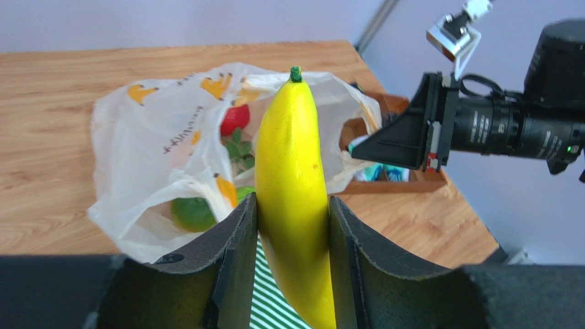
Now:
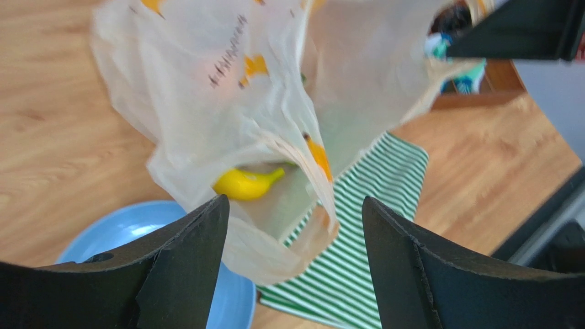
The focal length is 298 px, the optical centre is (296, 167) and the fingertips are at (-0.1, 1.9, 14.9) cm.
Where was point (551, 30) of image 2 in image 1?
[413, 148]
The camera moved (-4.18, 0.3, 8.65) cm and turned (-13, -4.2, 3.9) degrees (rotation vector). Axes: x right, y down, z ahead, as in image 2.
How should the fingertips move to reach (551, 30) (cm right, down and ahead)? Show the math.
Same point in image 1: (413, 148)
Lens distortion: small
With the camera's turn undone = (413, 148) rotated by (13, 4.2, -3.9) degrees = (441, 67)
Parallax in x = 441 - 551 = -110 px
Pixels from centre = 441 - 296 = 145 px
Depth = (focal length * move right - pixels from centre * move ahead) / parallax = (298 * (-4.18) - 145 * 8.65) / (-110) = (-1245.64 - 1254.25) / (-110) = -2499.89 / (-110) = 22.7 cm
Right of the camera ~ 19.7 cm
Down from the camera ~ -10.5 cm
Offset = (right, down, depth) - fingertips = (19.7, -10.5, 22.7) - (-0.1, 1.9, 14.9) = (19.8, -12.4, 7.8) cm
Is that point where the fingertips would close? no
